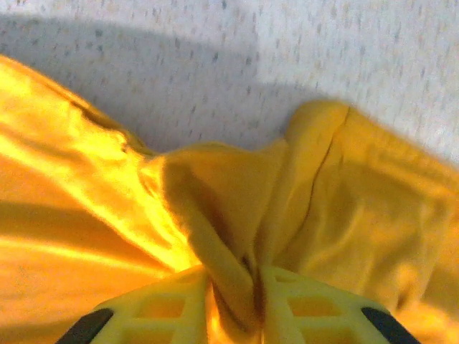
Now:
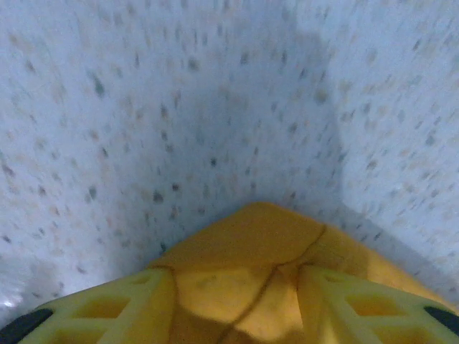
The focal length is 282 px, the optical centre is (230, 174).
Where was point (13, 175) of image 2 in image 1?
[178, 45]
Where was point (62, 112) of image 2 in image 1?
[205, 15]
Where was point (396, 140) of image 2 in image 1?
[376, 36]
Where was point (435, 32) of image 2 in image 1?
out of view
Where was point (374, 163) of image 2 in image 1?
[364, 49]
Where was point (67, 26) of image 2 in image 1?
out of view
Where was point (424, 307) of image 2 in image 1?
on the gripper
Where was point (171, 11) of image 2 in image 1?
out of view
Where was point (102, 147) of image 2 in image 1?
[222, 33]
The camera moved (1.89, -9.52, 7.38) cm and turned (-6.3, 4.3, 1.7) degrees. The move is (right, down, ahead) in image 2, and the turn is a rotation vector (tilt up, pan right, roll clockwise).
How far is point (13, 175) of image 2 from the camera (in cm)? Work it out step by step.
Match in image 1: (178, 45)
Lens distortion: small
Without the rotation = (178, 45) rotated by (6.3, -4.3, -1.7) degrees = (147, 5)
Shift in y = 5 - 175 = -170 px
Pixels from centre = 5 - 174 = -169 px
Depth = (focal length · move down - pixels from centre · move ahead) / shift = (282 · (-9.52) - (-169) · 7.38) / (-170) = (-2684.64 - (-1247.22)) / (-170) = -1437.42 / (-170) = 8.5 cm
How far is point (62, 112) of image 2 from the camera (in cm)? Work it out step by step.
Match in image 1: (205, 15)
Lens distortion: small
Without the rotation = (205, 15) rotated by (6.3, -4.3, -1.7) degrees = (175, -30)
Shift in y = -30 - 112 = -142 px
Pixels from centre = -30 - 174 = -204 px
Depth = (focal length · move down - pixels from centre · move ahead) / shift = (282 · (-9.52) - (-204) · 7.38) / (-142) = (-2684.64 - (-1505.52)) / (-142) = -1179.12 / (-142) = 8.3 cm
